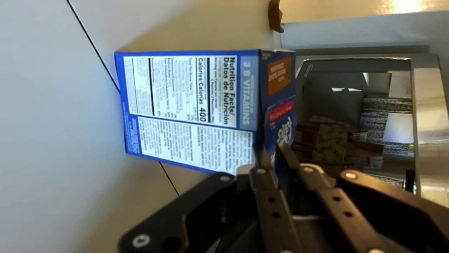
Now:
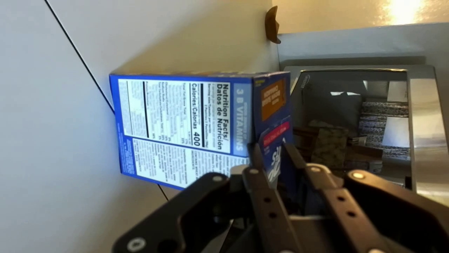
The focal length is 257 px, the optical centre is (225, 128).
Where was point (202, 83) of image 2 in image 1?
[208, 57]
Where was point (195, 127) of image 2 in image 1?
[201, 102]
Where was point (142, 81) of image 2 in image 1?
[148, 58]
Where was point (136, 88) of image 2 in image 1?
[142, 65]
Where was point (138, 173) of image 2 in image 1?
[143, 152]
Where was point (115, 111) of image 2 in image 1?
[120, 90]
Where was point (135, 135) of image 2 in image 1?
[140, 114]
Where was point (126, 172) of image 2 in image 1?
[131, 152]
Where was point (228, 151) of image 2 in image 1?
[234, 125]
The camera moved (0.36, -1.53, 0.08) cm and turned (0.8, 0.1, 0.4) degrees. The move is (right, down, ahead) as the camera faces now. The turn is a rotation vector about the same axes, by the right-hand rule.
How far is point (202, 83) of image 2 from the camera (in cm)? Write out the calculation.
In image 1: (208, 57)
Lens distortion: small
Corrected for the turn = (208, 57) rotated by (-0.8, -0.1, -0.4) degrees = (207, 61)
Parallax in y = 61 - 83 = -22 px
Pixels from centre = 61 - 128 = -67 px
Depth = (focal length * move down - pixels from centre * move ahead) / parallax = (257 * (-1.53) - (-67) * 0.08) / (-22) = (-393.21 - (-5.36)) / (-22) = -387.85 / (-22) = 17.6 cm
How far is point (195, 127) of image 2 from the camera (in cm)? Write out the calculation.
In image 1: (201, 102)
Lens distortion: small
Corrected for the turn = (201, 102) rotated by (-0.8, -0.1, -0.4) degrees = (200, 106)
Parallax in y = 106 - 127 = -21 px
Pixels from centre = 106 - 128 = -22 px
Depth = (focal length * move down - pixels from centre * move ahead) / parallax = (257 * (-1.53) - (-22) * 0.08) / (-21) = (-393.21 - (-1.76)) / (-21) = -391.45 / (-21) = 18.6 cm
